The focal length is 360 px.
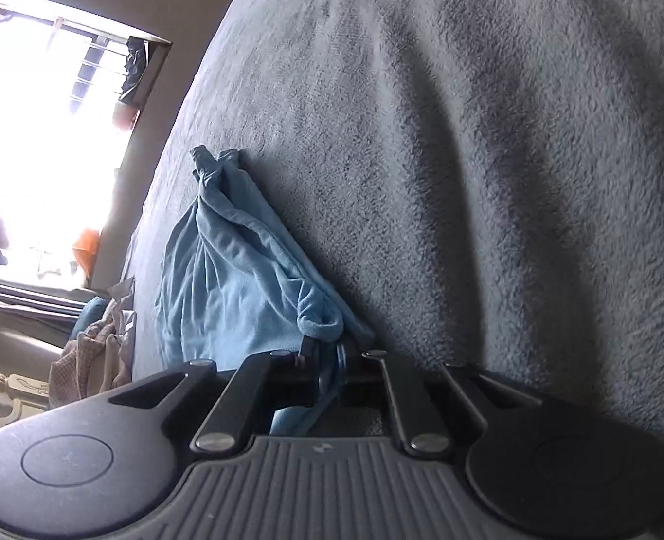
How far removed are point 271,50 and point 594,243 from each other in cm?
43.1

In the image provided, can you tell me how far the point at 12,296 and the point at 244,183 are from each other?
205.1cm

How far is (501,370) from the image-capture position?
0.107 m

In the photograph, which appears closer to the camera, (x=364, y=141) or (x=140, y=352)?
(x=364, y=141)

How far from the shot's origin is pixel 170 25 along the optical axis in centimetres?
140.5

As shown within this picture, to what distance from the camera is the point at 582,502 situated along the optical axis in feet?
0.122

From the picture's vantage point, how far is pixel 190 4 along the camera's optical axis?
1386 millimetres

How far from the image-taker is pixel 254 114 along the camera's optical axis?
1.211 feet

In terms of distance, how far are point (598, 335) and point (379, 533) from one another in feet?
0.289

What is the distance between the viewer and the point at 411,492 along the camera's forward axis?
1.86 inches

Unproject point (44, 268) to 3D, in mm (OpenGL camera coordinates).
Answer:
(-2111, -21, -2062)

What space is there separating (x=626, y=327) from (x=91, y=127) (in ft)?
8.975

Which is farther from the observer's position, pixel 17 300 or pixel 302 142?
pixel 17 300

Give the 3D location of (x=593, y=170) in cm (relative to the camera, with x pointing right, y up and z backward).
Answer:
(8.8, 3.2, -9.5)

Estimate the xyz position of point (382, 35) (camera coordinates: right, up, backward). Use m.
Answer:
(0.034, 0.154, -0.202)

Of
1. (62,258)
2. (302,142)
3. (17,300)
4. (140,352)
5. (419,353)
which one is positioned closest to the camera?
(419,353)

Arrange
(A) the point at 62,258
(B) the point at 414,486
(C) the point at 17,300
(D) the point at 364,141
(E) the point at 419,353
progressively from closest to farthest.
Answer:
(B) the point at 414,486 < (E) the point at 419,353 < (D) the point at 364,141 < (C) the point at 17,300 < (A) the point at 62,258

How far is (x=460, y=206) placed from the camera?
138 mm

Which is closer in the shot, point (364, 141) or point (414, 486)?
point (414, 486)

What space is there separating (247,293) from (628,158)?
218 millimetres

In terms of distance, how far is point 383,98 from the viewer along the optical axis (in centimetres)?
19.0

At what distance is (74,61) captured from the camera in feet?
5.477

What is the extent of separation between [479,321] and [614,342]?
5.0cm
